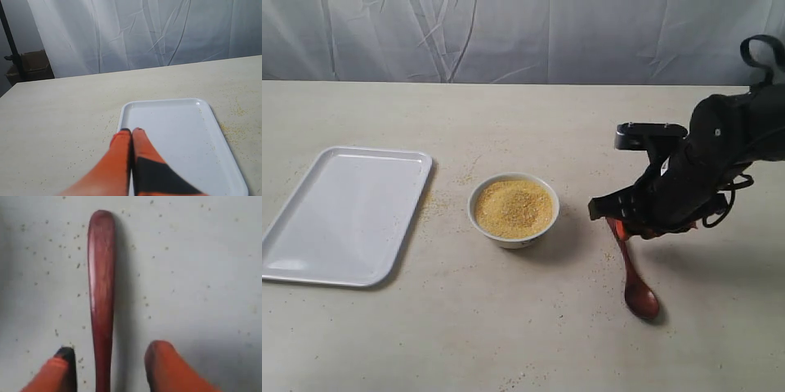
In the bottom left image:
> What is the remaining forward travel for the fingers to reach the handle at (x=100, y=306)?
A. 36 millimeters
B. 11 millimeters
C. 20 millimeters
A
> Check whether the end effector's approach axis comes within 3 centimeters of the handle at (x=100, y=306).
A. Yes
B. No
A
